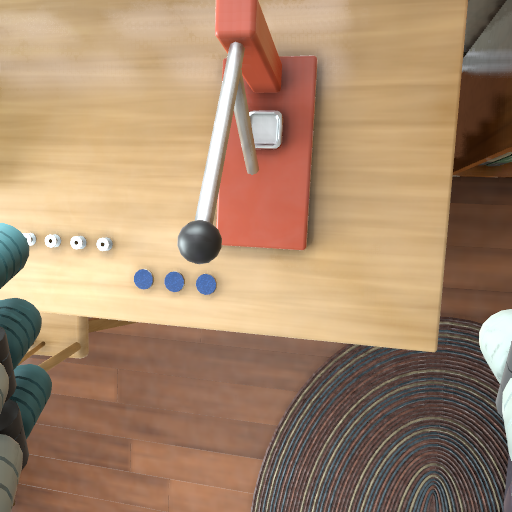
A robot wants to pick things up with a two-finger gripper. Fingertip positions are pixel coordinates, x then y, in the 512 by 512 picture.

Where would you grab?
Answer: [[93, 244], [118, 244]]

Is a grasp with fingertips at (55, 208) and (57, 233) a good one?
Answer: No

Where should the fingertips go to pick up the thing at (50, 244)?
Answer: [[53, 227], [55, 253]]

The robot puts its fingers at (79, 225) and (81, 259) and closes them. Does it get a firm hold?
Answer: Yes

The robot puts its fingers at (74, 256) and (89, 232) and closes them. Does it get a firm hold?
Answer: Yes

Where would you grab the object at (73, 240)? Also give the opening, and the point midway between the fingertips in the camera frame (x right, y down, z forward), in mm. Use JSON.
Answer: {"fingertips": [[78, 229], [81, 255]], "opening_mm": 41, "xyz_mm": [-277, -21, 660]}

